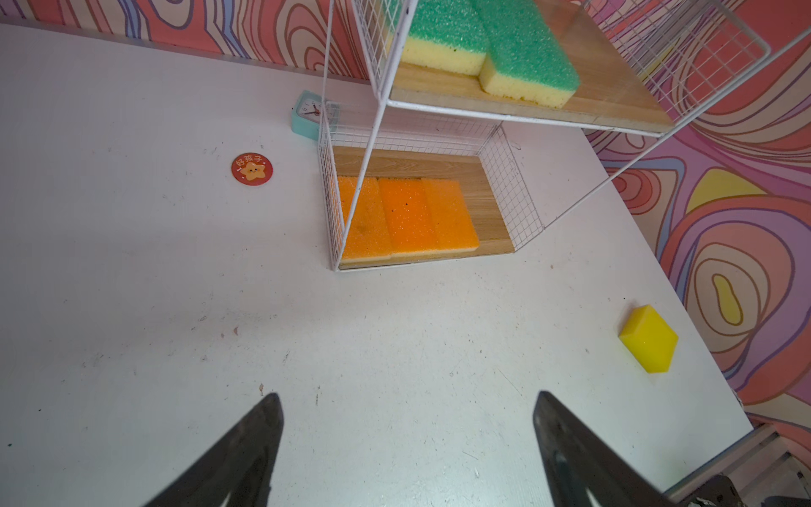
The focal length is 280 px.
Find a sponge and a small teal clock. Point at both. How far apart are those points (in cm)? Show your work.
Sponge: at (528, 71), depth ≈ 18.5 cm
Small teal clock: at (305, 115), depth ≈ 42.6 cm
Difference across the image ≈ 24.5 cm
Depth difference = 42.6 - 18.5 = 24.1 cm
Total distance = √(difference across the image² + depth difference²) = √(24.5² + 24.1²) = 34.4 cm
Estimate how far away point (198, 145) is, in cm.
37.9
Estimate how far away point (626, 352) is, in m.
0.477
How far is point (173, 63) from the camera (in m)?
0.421
